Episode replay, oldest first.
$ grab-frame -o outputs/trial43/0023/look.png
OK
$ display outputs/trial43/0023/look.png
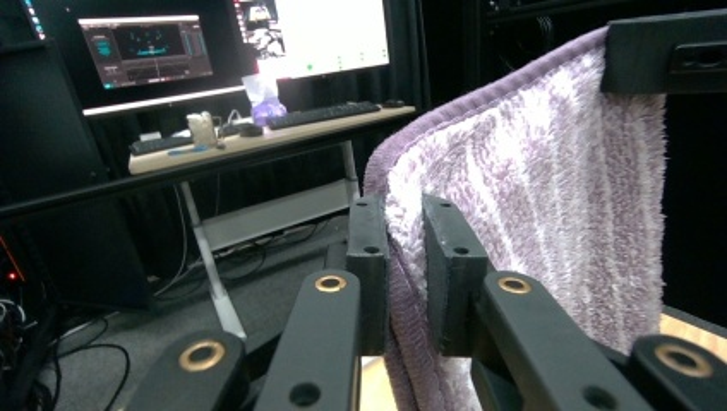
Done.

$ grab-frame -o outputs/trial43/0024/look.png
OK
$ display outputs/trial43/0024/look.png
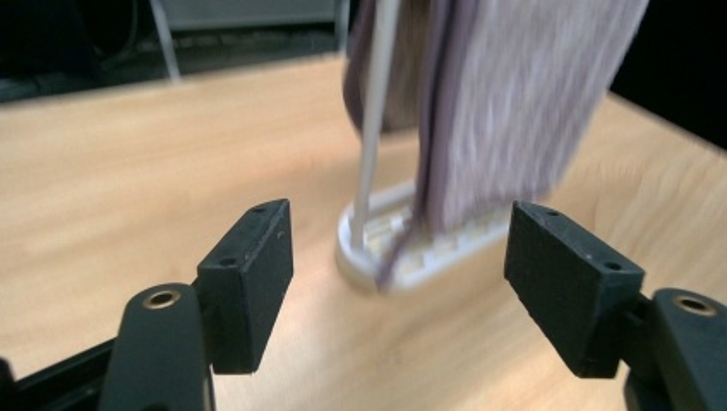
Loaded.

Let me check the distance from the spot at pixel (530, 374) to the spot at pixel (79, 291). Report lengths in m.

approximately 0.26m

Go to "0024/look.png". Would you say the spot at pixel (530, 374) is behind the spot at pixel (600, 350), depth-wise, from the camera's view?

yes

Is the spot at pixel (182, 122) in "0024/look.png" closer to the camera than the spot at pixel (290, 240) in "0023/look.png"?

yes

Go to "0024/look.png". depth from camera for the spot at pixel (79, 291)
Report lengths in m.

approximately 0.21m

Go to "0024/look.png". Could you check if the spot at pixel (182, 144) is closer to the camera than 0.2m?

no

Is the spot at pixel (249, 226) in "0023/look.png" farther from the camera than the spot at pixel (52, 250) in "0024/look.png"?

yes

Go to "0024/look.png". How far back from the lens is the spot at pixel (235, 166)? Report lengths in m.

approximately 0.30m

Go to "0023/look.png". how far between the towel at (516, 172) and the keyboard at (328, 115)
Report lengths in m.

approximately 1.37m

